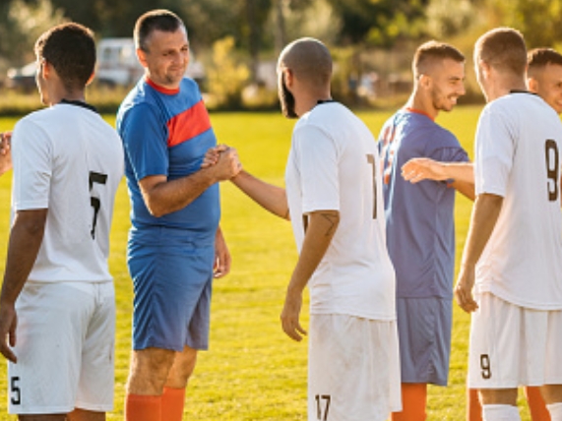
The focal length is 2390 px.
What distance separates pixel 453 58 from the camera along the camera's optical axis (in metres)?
13.5

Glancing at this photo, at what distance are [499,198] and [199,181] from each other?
1.53m

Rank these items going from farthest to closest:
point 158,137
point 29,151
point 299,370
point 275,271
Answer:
1. point 275,271
2. point 299,370
3. point 158,137
4. point 29,151

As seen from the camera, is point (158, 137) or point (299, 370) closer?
point (158, 137)

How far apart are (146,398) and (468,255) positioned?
2060mm

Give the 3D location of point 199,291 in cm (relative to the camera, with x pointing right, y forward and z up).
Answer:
(-44, 1284, -44)

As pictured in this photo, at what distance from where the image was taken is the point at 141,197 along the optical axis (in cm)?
1273

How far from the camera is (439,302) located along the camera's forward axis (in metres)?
13.2

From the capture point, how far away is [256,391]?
59.7 feet

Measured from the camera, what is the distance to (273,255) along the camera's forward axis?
110 feet

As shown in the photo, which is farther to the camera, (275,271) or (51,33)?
(275,271)

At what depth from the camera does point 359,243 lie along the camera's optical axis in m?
11.0

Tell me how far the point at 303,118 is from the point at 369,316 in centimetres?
97

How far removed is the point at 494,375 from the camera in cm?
1157

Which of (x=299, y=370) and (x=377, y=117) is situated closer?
(x=299, y=370)

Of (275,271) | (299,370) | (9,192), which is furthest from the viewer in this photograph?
(9,192)

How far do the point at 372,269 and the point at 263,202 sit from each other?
1.71 meters

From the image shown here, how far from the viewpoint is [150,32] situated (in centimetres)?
1249

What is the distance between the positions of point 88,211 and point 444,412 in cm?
658

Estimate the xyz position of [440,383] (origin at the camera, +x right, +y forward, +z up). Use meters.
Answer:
(0.86, 12.94, -0.93)

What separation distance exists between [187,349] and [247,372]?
6629 mm

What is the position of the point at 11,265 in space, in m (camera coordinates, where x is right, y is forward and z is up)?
(-1.15, 10.13, -0.23)

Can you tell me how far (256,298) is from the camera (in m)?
27.0
